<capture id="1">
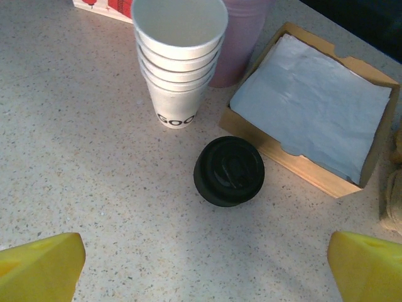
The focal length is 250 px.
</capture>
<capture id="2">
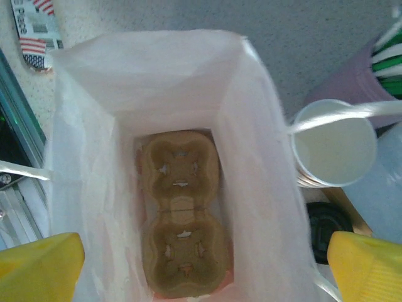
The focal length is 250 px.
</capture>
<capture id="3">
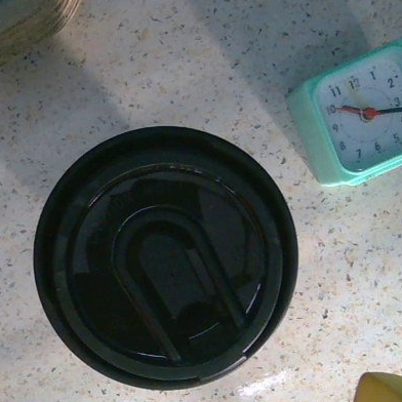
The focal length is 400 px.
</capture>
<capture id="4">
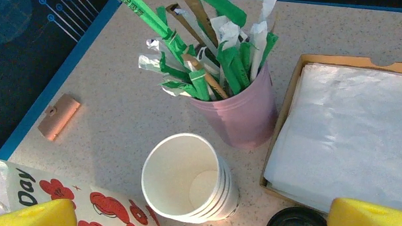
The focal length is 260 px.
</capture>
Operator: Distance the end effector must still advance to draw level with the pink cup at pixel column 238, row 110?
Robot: 211 mm
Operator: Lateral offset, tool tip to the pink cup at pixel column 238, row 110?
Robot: 47 mm right
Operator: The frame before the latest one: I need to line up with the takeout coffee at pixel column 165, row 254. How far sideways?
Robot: 2 mm right
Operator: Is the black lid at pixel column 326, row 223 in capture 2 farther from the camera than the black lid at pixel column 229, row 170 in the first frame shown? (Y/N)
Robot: Y
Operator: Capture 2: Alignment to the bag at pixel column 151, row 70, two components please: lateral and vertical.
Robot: 36 mm left / 50 mm up
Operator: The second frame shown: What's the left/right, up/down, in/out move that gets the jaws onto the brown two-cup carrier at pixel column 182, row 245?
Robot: 30 mm left / 201 mm down / 189 mm forward
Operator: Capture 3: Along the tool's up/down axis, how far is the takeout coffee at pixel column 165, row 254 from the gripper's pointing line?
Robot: 16 mm up
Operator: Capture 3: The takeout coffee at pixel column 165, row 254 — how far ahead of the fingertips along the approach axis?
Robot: 39 mm
